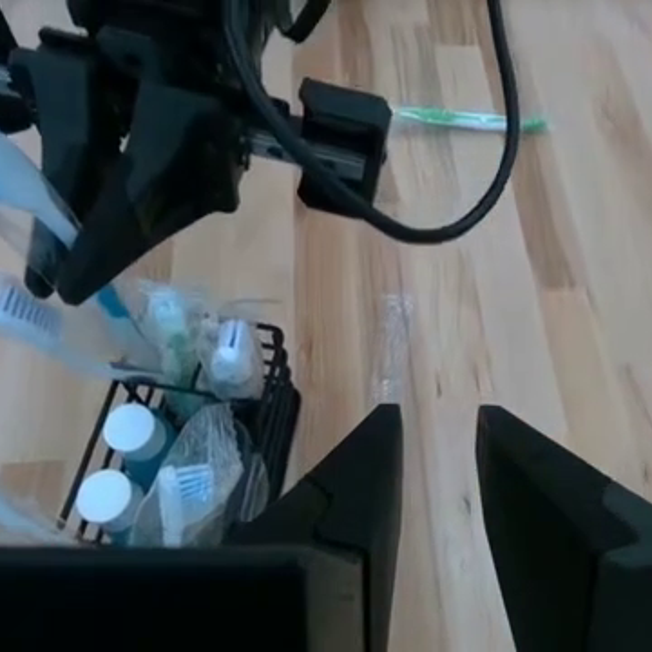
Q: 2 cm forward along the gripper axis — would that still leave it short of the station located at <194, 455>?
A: Yes
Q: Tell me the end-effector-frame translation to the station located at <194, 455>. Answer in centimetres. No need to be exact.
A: The gripper should go 6 cm left, 4 cm down and 4 cm forward.
